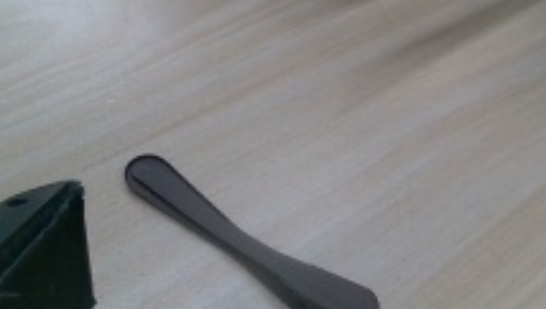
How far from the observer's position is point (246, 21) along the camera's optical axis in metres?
0.208

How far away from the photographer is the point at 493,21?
0.231m

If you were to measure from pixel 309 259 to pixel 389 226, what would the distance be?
0.027m

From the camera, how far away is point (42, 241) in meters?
0.076

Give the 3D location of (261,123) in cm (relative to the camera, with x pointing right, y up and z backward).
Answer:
(-0.4, 1.0, -18.0)

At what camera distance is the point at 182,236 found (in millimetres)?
153

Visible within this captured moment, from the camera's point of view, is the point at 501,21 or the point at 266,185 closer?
the point at 266,185

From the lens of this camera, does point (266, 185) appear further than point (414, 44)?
No

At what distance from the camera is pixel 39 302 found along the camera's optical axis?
0.075 metres

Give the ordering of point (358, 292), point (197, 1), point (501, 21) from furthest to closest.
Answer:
1. point (501, 21)
2. point (197, 1)
3. point (358, 292)

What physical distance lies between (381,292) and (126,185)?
0.078m

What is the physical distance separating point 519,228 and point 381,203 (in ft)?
0.145

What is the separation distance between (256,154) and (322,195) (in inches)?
0.95

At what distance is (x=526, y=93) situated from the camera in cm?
20.7

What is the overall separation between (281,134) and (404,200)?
0.144 feet

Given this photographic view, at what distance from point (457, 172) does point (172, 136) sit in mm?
92

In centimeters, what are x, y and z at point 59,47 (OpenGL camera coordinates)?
(-7.1, 3.6, -18.7)

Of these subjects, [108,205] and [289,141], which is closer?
[108,205]

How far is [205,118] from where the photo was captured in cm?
17.8

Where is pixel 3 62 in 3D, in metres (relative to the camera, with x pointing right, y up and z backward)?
(-0.086, 0.029, -0.179)

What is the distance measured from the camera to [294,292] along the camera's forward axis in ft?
0.467

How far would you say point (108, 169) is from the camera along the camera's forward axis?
0.162m

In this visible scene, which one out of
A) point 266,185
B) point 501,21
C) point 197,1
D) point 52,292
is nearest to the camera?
point 52,292
